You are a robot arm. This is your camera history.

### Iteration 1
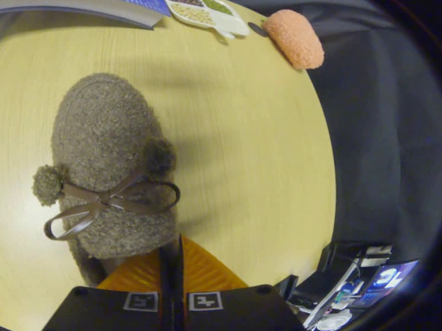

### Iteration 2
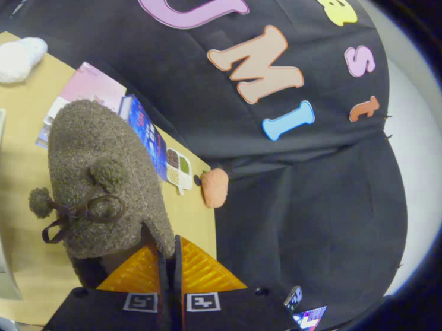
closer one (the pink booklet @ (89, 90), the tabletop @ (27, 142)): The tabletop
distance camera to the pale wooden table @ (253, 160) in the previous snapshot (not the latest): 250 mm
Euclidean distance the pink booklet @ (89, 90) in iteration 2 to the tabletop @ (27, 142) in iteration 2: 212 mm
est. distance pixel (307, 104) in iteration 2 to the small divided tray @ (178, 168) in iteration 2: 730 mm
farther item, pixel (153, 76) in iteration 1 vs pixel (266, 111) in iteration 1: Pixel (266, 111) in iteration 1
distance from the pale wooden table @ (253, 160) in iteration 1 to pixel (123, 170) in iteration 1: 184 mm
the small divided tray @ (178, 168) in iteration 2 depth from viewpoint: 728 mm
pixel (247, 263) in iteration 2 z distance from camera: 1087 mm
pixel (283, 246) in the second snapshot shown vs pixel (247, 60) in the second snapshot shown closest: Pixel (247, 60) in the second snapshot shown
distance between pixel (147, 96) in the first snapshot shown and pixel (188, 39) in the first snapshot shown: 142 mm
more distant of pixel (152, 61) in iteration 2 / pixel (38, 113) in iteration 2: Pixel (152, 61) in iteration 2
